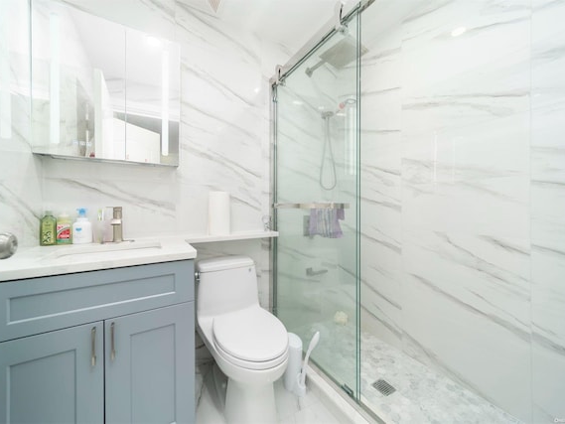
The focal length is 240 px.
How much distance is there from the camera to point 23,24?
1.02 metres

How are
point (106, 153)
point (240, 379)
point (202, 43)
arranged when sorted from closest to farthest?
1. point (240, 379)
2. point (106, 153)
3. point (202, 43)

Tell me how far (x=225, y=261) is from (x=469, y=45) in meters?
1.82

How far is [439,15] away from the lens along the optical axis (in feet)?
4.88

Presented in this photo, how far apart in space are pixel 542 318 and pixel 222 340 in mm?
1439

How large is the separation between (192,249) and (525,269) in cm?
155

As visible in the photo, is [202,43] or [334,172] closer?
[334,172]

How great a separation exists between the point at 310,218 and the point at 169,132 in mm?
978

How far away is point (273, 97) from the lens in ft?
5.83

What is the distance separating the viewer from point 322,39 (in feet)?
4.30

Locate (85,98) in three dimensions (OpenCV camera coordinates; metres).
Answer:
(-1.00, -0.57, 1.16)

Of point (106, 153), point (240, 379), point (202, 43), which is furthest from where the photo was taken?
point (202, 43)

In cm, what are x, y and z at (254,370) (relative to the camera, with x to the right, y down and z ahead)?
(-12, 65, 97)

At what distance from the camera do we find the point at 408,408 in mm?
1217

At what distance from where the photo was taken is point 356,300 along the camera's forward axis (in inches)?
45.7

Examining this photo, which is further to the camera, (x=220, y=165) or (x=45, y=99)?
(x=220, y=165)

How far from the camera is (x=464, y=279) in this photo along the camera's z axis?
1.40 metres

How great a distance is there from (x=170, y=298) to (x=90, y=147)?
885 millimetres

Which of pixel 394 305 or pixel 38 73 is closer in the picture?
pixel 38 73

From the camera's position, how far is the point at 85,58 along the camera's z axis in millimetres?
1163

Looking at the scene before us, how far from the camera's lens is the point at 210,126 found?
1.55m

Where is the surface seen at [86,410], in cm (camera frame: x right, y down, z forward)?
(-68, 68, 79)

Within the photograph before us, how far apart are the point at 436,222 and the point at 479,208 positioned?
232 mm
